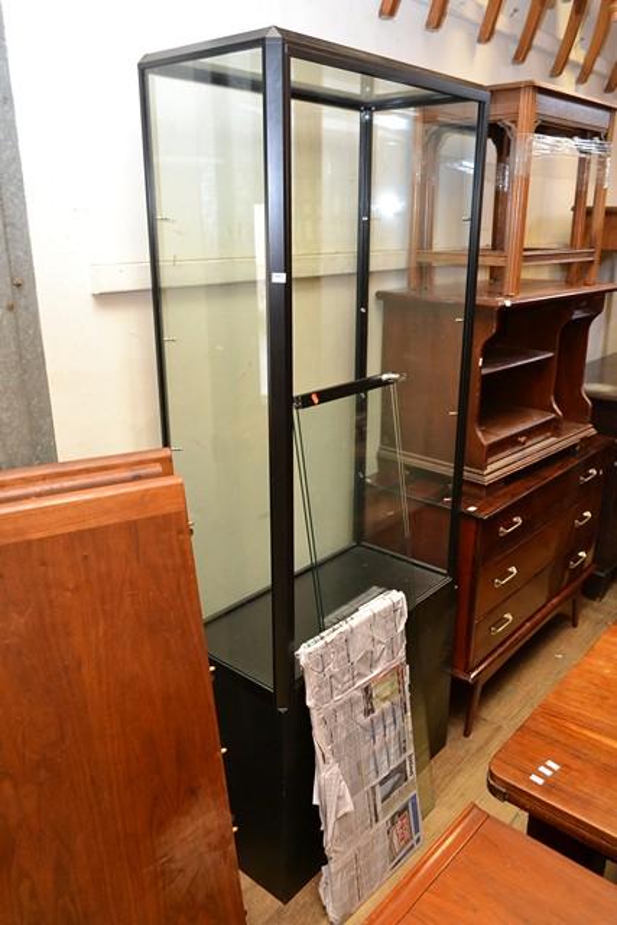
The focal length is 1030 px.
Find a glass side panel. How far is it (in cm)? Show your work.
Position in the image: (218, 328)
Opposite edges: (201, 64), (249, 671)
Size in the image = √((249 − 201)² + (671 − 64)²) = 609 px
True size ≈ 130.2 cm
Distance = focal length × true size / size in the image = 1030 × 130.2 / 609 = 220.2 cm
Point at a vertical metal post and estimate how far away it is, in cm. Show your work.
Position in the image: (281, 364)
Opposite edges: (275, 35), (286, 706)
Size in the image = √((286 − 275)² + (706 − 35)²) = 671 px
True size ≈ 127.8 cm
Distance = focal length × true size / size in the image = 1030 × 127.8 / 671 = 196.2 cm
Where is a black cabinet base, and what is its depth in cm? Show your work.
Position in the image: (291, 753)
Opposite edges: (236, 843), (452, 586)
Size in the image = √((452 − 236)² + (843 − 586)²) = 336 px
True size ≈ 75.1 cm
Distance = focal length × true size / size in the image = 1030 × 75.1 / 336 = 230.2 cm
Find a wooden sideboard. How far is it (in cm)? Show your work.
Position in the image: (525, 558)
Opposite edges: (467, 734), (594, 437)
Size in the image = √((594 − 467)² + (734 − 437)²) = 323 px
True size ≈ 91.0 cm
Distance = focal length × true size / size in the image = 1030 × 91.0 / 323 = 290.2 cm
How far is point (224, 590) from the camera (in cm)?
238.8
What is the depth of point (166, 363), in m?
2.24
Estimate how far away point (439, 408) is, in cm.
264.0
